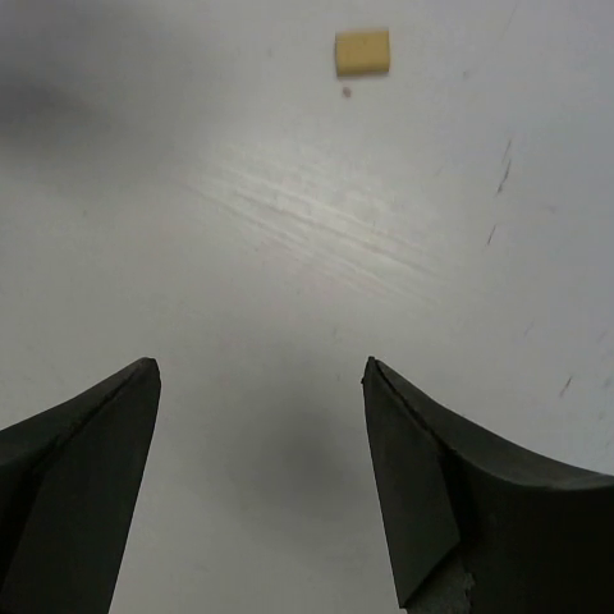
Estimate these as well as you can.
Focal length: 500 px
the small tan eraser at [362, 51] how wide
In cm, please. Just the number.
3.3
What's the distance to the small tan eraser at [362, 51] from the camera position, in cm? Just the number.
30.2
